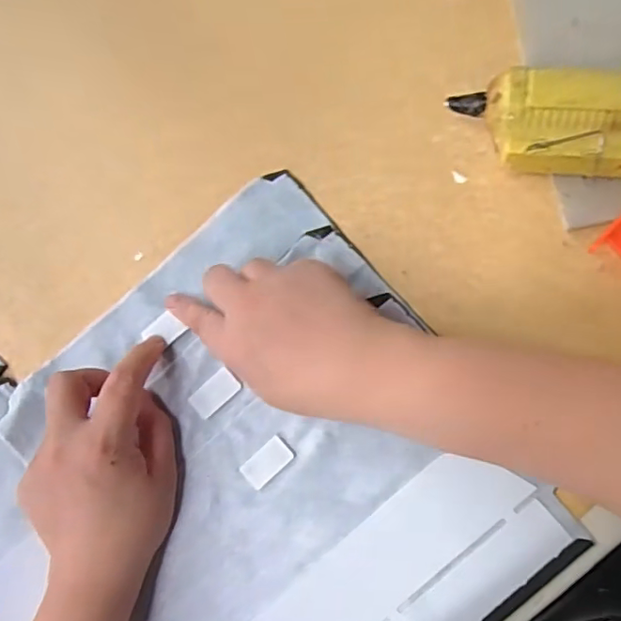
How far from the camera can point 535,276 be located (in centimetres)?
33.8

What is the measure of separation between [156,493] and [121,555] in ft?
0.130

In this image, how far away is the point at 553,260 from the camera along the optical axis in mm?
337

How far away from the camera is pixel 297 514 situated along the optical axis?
322 mm

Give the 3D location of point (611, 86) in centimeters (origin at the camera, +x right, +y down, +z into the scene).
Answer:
(15.9, -11.2, 31.1)

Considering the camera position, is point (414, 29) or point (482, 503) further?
point (414, 29)

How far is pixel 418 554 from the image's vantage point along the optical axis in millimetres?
304

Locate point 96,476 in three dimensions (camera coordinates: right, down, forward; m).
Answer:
(-0.117, 0.094, 0.301)

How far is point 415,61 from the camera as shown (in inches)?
15.18

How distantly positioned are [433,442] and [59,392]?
0.215m

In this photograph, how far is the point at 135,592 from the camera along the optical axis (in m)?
0.313

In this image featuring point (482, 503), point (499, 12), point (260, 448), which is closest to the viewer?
point (482, 503)

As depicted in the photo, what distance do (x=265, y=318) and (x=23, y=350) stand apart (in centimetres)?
19.9

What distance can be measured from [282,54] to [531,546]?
1.149ft

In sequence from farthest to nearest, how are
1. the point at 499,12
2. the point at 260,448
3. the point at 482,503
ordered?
1. the point at 499,12
2. the point at 260,448
3. the point at 482,503

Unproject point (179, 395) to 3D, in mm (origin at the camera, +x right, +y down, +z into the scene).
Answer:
(-84, 60, 367)

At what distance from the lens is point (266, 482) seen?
1.086 ft

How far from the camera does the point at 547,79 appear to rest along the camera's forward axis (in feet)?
1.042

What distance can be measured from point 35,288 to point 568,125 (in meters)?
0.349

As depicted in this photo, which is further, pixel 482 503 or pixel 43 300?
pixel 43 300

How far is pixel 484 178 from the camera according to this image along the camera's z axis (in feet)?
1.172

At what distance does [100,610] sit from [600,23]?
0.449 meters

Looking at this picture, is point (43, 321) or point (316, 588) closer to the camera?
point (316, 588)
